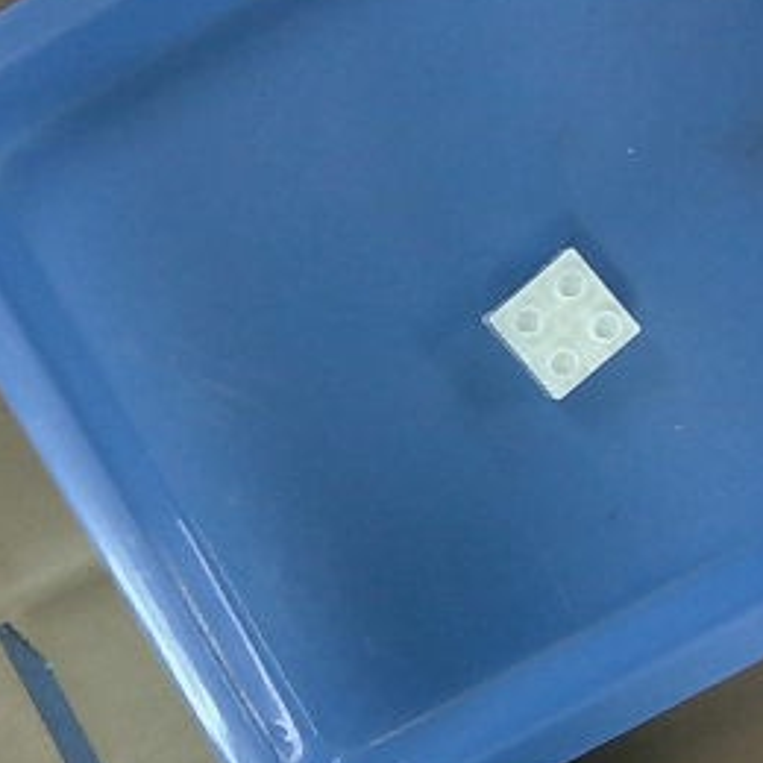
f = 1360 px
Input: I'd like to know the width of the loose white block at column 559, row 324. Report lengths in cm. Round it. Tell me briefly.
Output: 3 cm wide.
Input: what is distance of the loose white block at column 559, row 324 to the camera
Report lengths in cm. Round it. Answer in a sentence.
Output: That's 40 cm.
